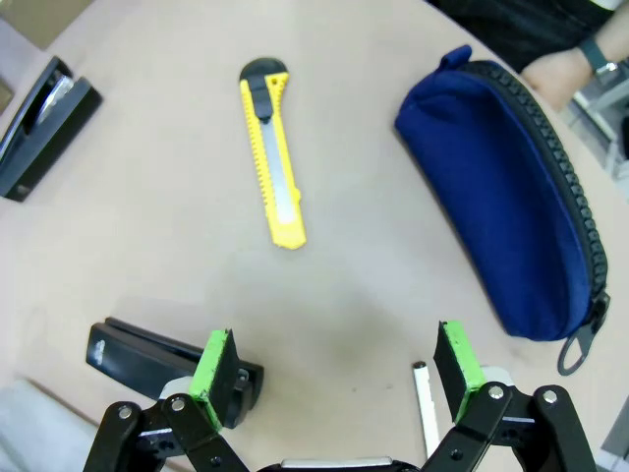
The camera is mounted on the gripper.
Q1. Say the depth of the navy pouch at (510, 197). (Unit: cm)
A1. 21.5 centimeters from the camera.

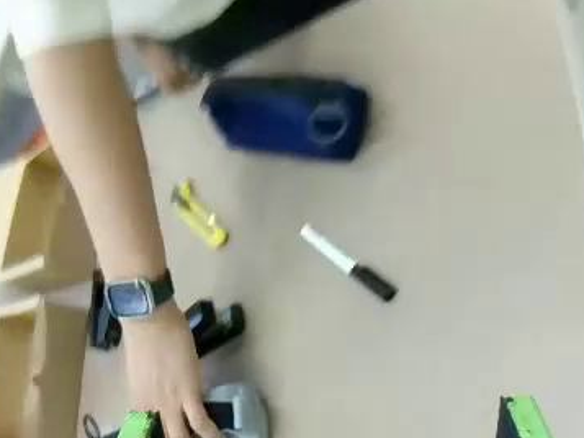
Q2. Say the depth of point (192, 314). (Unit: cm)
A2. 62.2 centimeters from the camera.

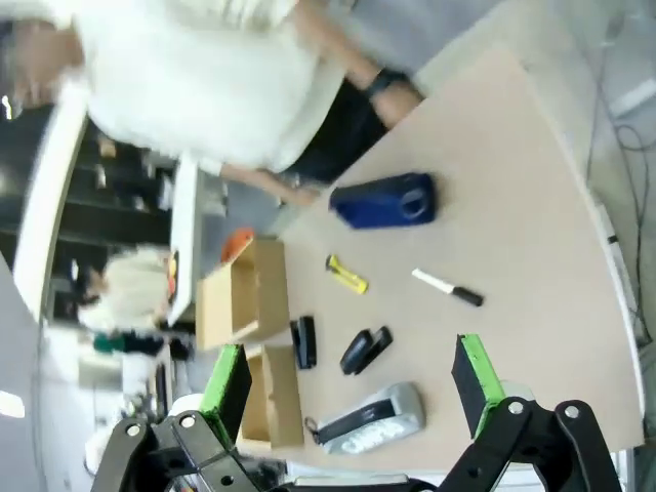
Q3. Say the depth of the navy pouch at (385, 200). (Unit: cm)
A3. 55.1 centimeters from the camera.

